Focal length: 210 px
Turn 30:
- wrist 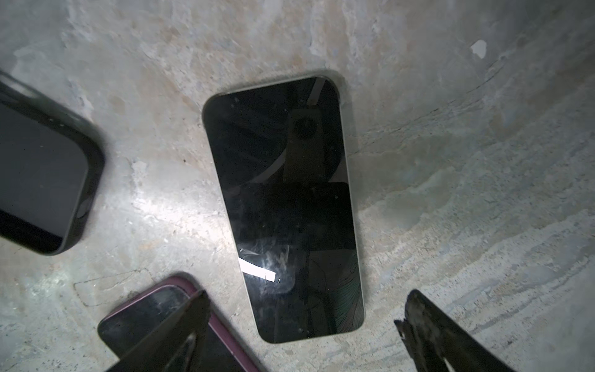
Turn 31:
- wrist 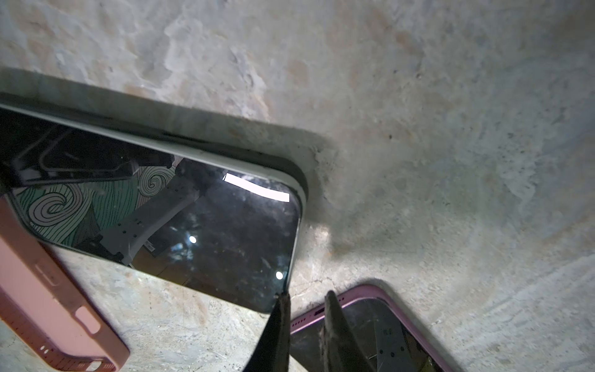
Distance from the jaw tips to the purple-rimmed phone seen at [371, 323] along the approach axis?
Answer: 0.006 m
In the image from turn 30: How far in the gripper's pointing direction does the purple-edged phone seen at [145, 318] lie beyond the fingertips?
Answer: 0.024 m
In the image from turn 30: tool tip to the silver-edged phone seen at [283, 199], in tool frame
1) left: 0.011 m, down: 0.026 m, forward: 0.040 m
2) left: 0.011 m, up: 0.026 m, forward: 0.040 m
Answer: 2
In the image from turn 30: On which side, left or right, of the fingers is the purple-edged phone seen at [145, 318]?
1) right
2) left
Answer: 2
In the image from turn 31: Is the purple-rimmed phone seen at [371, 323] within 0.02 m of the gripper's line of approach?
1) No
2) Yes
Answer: 1
